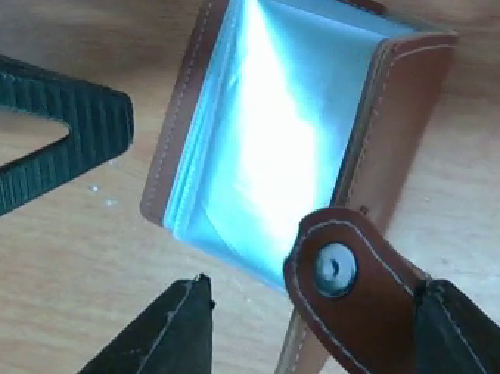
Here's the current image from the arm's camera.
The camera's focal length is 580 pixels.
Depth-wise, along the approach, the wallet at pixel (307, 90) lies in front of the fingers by 8.5 cm.
